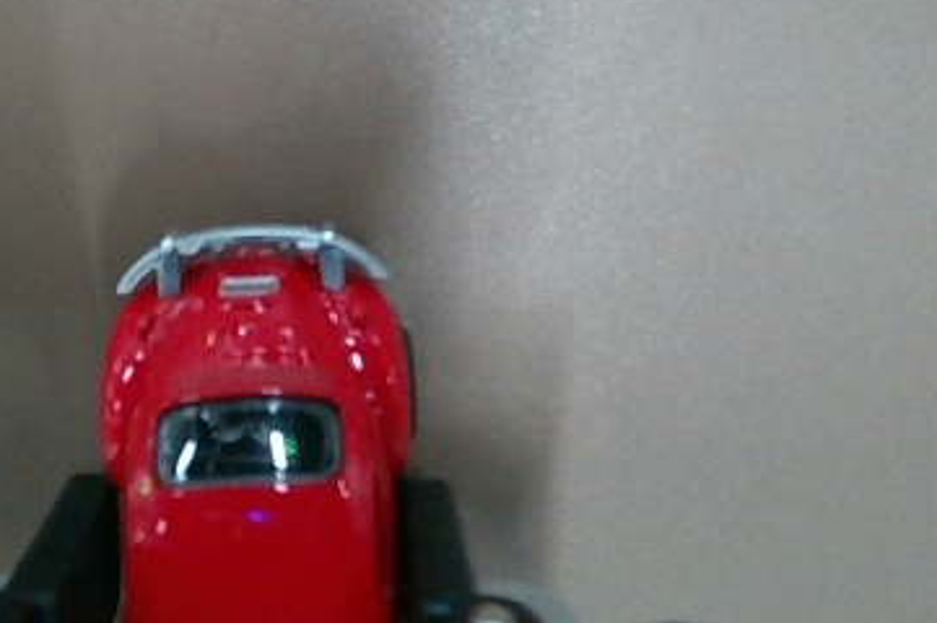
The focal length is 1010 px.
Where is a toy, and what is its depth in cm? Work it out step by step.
Position in the image: (258, 364)
Edge pixels: (123, 508), (395, 508)
Apparent size = 395 - 123 = 272 px
True size ~ 3.6 cm
Depth = focal length * true size / apparent size = 1010 * 3.6 / 272 = 13.4 cm
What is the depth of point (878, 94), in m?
0.157
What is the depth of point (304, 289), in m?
0.144
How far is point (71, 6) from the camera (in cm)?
15.3
